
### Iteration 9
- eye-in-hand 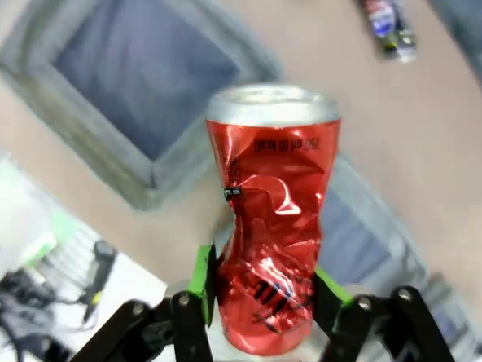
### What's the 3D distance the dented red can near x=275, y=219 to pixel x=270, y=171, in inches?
0.7 in.


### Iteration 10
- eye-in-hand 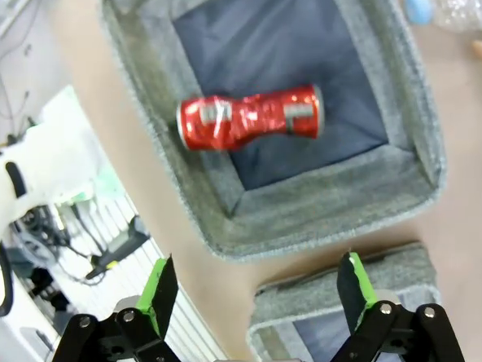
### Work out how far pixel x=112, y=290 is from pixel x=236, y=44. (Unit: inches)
24.9 in.


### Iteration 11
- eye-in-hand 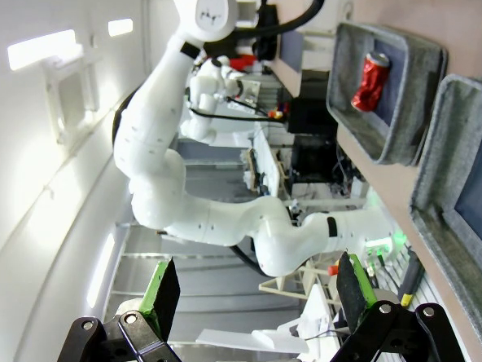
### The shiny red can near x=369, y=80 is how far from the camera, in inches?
21.7 in.


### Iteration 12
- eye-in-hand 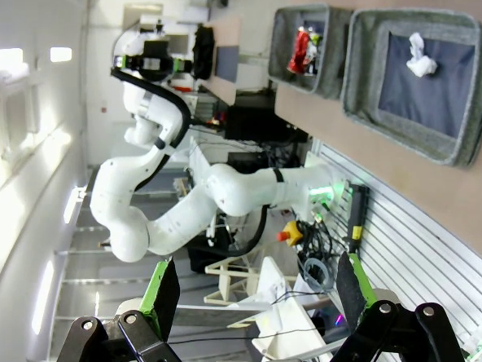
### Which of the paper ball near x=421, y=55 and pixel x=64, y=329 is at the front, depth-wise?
The paper ball near x=421, y=55.

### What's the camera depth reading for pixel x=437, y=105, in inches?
16.4 in.

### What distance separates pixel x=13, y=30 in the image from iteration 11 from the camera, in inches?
57.2 in.

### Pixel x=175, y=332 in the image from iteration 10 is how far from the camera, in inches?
25.7 in.

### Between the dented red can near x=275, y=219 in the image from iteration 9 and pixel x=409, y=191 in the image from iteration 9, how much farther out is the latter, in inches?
12.2 in.

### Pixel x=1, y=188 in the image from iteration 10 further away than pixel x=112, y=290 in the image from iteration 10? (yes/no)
No.

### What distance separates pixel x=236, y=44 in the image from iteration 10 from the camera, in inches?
11.0 in.

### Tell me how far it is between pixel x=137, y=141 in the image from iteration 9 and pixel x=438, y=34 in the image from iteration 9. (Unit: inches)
18.2 in.

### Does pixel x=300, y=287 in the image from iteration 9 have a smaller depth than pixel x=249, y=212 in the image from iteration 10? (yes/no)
Yes.

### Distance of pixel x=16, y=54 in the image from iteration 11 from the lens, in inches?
60.6 in.

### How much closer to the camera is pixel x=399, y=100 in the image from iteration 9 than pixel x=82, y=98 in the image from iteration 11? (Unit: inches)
90.5 in.

